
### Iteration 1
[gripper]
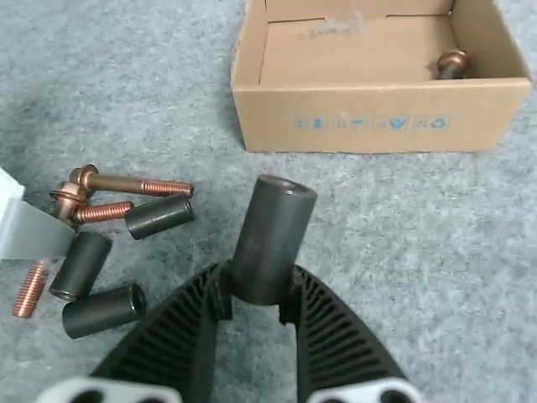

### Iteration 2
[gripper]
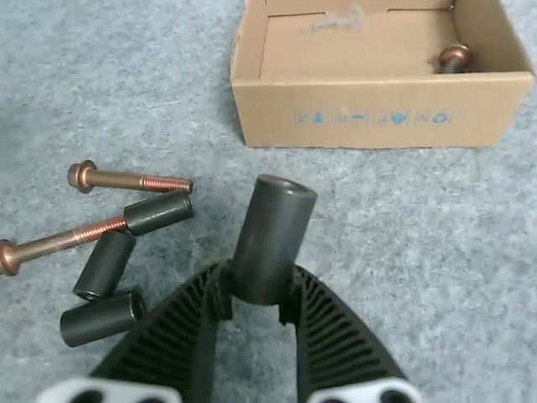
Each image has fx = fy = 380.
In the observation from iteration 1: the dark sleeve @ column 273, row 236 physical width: 1.9 cm
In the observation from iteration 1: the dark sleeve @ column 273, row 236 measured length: 3.8 cm
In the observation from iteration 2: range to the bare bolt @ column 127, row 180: 22.6 cm
